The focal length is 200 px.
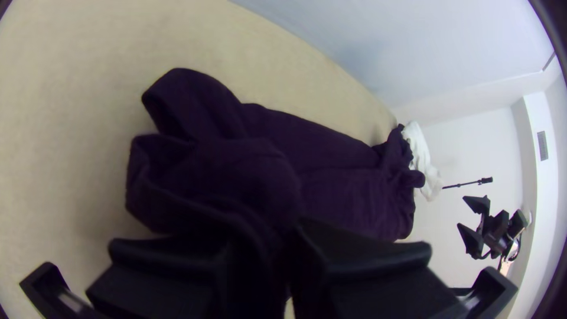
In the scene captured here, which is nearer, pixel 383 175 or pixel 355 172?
pixel 355 172

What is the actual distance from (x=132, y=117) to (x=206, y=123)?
1.99 inches

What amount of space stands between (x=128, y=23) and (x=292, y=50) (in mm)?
208

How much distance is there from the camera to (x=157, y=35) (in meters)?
0.120

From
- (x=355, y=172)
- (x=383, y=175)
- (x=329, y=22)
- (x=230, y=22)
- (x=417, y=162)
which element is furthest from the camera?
(x=417, y=162)

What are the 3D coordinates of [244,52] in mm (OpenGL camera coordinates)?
(-25, 112, -183)

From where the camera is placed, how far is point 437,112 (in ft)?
3.558

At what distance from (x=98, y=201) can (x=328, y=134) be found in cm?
23.1

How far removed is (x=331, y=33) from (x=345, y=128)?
0.283 meters

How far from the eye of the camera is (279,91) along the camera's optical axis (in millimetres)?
209

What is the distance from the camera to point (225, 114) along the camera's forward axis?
137mm

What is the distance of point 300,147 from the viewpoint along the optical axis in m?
0.201

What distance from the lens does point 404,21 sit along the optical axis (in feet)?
1.083

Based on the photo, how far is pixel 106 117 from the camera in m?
0.093

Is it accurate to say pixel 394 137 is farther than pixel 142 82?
Yes

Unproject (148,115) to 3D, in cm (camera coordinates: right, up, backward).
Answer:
(-7.8, 3.1, -11.2)

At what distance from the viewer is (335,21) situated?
1.198 feet
